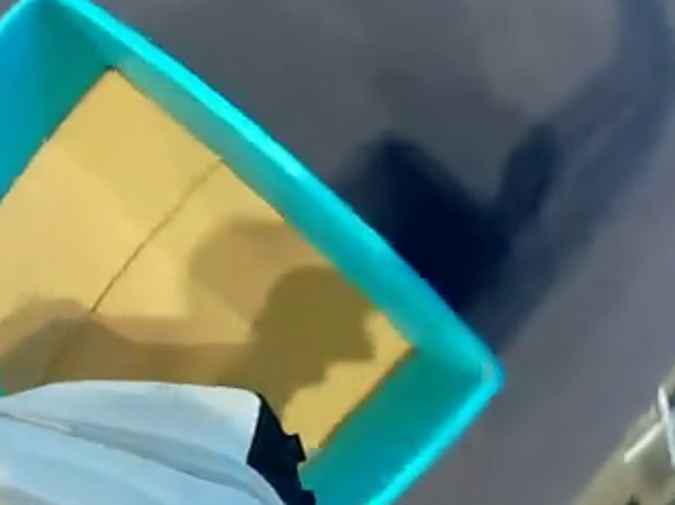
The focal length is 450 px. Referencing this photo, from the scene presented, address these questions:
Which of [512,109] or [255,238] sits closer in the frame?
[255,238]

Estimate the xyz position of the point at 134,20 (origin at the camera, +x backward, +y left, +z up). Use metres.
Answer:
(-0.351, 0.180, 0.229)

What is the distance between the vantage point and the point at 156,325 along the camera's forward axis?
32.6 centimetres

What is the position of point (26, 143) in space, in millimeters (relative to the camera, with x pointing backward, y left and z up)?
(-309, 256, 109)

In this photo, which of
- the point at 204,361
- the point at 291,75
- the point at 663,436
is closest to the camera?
the point at 204,361

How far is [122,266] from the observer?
0.327m

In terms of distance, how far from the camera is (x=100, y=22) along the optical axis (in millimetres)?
205

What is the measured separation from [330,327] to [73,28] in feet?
1.008

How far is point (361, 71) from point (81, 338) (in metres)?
0.319

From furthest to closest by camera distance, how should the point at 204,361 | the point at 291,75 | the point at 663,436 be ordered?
the point at 663,436
the point at 291,75
the point at 204,361

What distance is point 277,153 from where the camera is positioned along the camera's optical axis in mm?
207

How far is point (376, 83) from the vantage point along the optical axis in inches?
14.20

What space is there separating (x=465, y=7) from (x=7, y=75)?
1.264 ft

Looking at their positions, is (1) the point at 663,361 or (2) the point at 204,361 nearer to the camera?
(2) the point at 204,361

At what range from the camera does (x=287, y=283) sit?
33.7cm

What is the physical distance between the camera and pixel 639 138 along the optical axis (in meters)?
0.382

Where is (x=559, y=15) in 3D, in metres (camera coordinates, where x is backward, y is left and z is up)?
(-0.386, -0.229, 0.263)

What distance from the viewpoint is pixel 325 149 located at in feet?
1.155

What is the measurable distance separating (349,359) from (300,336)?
0.136 ft

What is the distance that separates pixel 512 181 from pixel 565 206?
0.185 feet

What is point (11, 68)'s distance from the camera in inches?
9.33

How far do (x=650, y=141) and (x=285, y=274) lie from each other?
0.399 m
